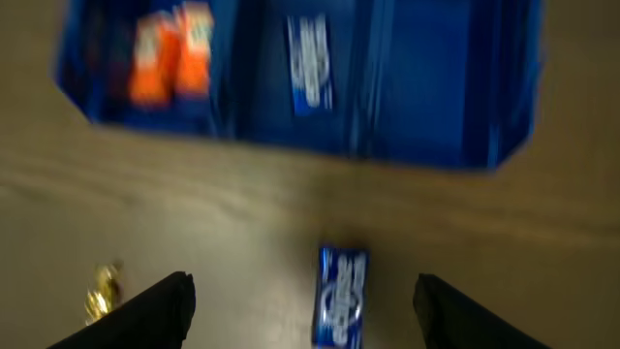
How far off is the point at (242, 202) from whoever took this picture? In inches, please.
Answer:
10.2 in
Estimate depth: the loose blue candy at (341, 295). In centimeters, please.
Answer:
22.9 cm
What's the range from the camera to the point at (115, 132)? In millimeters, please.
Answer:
265 mm
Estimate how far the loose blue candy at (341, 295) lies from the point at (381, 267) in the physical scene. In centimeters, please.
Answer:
4.6 cm
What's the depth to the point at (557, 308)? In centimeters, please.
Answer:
25.6 cm
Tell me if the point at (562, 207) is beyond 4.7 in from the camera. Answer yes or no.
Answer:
yes
